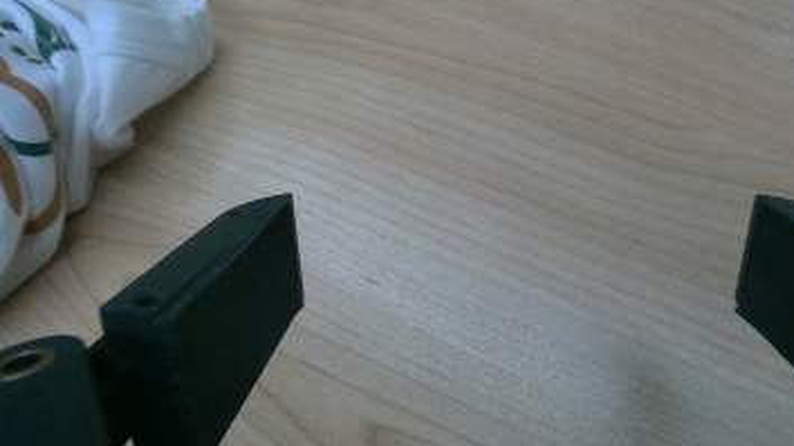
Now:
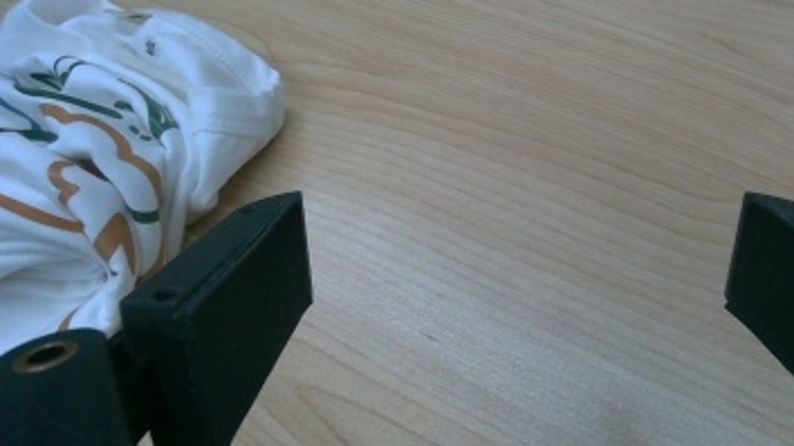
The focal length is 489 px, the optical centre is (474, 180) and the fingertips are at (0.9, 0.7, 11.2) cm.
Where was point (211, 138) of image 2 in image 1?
[115, 62]
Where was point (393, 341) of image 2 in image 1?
[329, 286]
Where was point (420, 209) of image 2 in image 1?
[364, 144]
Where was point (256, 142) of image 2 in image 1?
[177, 73]
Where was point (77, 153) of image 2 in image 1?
out of view
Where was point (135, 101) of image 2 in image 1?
[20, 19]
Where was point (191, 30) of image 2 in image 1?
out of view
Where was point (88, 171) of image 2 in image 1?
out of view
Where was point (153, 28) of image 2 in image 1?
out of view
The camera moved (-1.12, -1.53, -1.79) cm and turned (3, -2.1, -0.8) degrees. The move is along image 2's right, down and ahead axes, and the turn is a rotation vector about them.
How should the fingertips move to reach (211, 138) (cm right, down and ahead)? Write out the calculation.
Match in image 1: (115, 62)
Lens distortion: small
Without the rotation = (115, 62) rotated by (-3, 2.1, 0.8) degrees = (147, 87)
Disparity in x = 147 − 211 = -64 px
Pixels from centre = 147 − 474 = -327 px
Depth = (focal length × move right − pixels from centre × move ahead) / disparity = (489 × (-1.12) − (-327) × (-1.79)) / (-64) = (-547.68 − 585.33) / (-64) = -1133.01 / (-64) = 17.7 cm
Right of the camera = (x − centre x) × depth / focal length = (211 − 474) × 17.7 / 489 = -9.5 cm
Down from the camera = (y − centre y) × depth / focal length = (138 − 180) × 17.7 / 489 = -1.5 cm
Offset = (right, down, depth) − fingertips = (-9.5, -1.5, 17.7) − (0.9, 0.7, 11.2) = (-10.4, -2.2, 6.5) cm
Between the fingers? no
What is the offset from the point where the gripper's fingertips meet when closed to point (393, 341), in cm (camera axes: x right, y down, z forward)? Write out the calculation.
Match in image 1: (329, 286)
Lens distortion: small
Without the rotation = (329, 286) rotated by (-3, 2.1, 0.8) degrees = (345, 310)
Disparity in x = 345 − 393 = -48 px
Pixels from centre = 345 − 474 = -129 px
Depth = (focal length × move right − pixels from centre × move ahead) / disparity = (489 × (-1.12) − (-129) × (-1.79)) / (-48) = (-547.68 − 230.91) / (-48) = -778.59 / (-48) = 16.2 cm
Right of the camera = (x − centre x) × depth / focal length = (393 − 474) × 16.2 / 489 = -2.7 cm
Down from the camera = (y − centre y) × depth / focal length = (341 − 180) × 16.2 / 489 = 5.3 cm
Offset = (right, down, depth) − fingertips = (-2.7, 5.3, 16.2) − (0.9, 0.7, 11.2) = (-3.6, 4.6, 5.0) cm
Between the fingers? no
